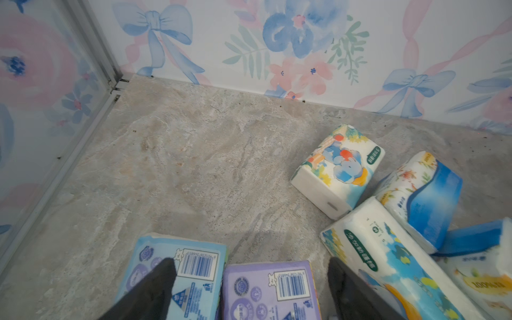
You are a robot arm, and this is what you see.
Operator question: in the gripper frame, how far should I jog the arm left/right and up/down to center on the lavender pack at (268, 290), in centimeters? right 1.7 centimeters and down 10.2 centimeters
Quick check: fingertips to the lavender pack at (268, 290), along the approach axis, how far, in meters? 0.045 meters
